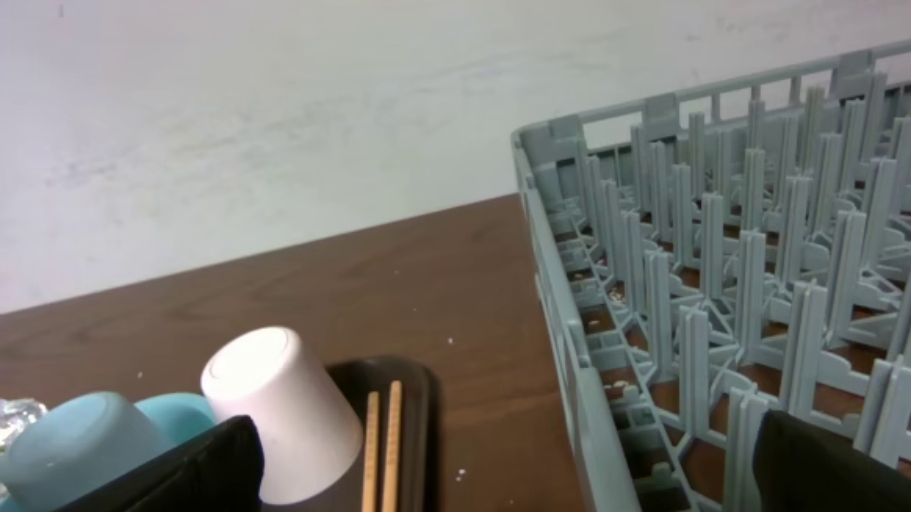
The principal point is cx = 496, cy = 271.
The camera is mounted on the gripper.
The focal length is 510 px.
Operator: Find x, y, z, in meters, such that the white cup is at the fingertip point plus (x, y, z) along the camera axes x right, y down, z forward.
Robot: (-0.121, 0.023, 0.171)
